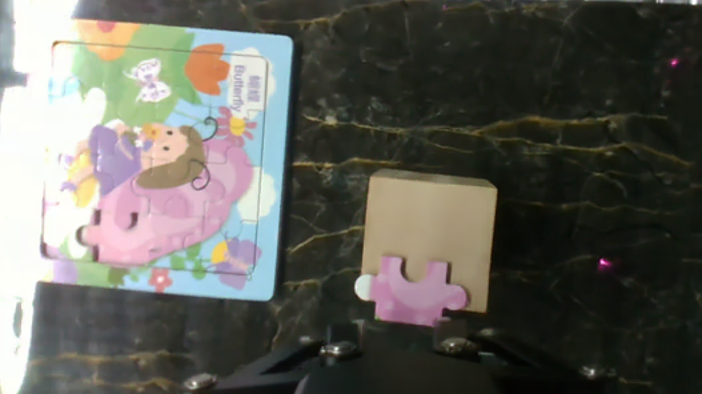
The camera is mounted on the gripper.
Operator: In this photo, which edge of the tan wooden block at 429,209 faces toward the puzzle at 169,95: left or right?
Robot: left
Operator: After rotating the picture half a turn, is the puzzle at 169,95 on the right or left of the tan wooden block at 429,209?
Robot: right
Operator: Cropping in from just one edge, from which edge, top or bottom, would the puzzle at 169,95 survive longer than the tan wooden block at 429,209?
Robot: bottom
